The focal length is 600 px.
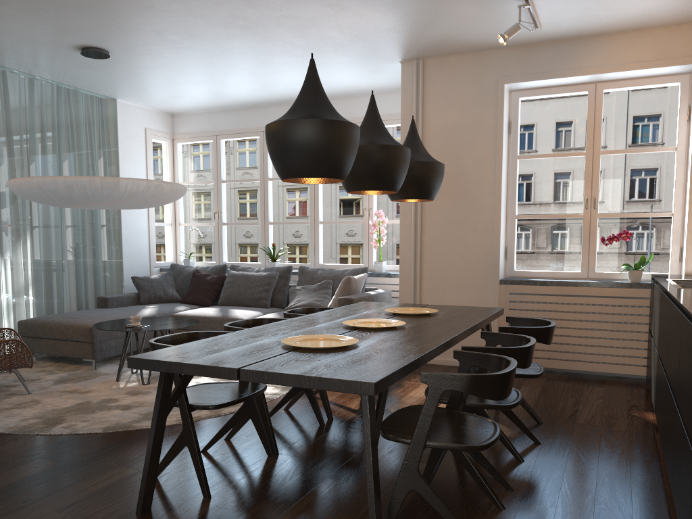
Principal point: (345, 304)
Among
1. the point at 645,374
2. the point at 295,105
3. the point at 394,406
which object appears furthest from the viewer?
the point at 645,374

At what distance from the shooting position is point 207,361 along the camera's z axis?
2351mm

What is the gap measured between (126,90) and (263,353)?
17.0 ft

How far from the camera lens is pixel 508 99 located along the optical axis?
17.4 feet

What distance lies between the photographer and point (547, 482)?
286cm

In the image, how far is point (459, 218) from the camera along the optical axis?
540 cm

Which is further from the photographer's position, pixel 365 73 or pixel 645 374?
pixel 365 73

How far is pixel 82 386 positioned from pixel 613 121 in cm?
5448

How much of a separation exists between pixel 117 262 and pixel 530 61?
4932 mm

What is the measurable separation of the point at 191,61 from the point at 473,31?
8.31ft

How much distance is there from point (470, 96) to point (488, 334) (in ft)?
9.52

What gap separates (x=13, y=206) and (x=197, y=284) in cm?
198

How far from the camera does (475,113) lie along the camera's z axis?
5.25m

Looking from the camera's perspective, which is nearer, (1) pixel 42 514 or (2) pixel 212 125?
(1) pixel 42 514

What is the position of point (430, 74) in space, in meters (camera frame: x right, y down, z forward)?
(0.76, -2.07, 5.38)

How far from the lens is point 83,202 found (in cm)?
486

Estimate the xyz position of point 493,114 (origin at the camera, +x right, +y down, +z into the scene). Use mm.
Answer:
(1282, -1649, 5189)

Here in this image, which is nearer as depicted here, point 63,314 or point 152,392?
point 152,392

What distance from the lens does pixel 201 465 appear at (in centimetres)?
269

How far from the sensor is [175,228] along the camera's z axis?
792cm

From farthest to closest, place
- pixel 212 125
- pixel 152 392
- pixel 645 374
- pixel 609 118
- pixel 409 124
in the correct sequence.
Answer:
pixel 609 118
pixel 212 125
pixel 409 124
pixel 645 374
pixel 152 392

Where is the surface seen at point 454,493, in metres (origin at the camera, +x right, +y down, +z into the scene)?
(0.50, 0.86, 2.73)

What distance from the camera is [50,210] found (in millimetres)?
6160
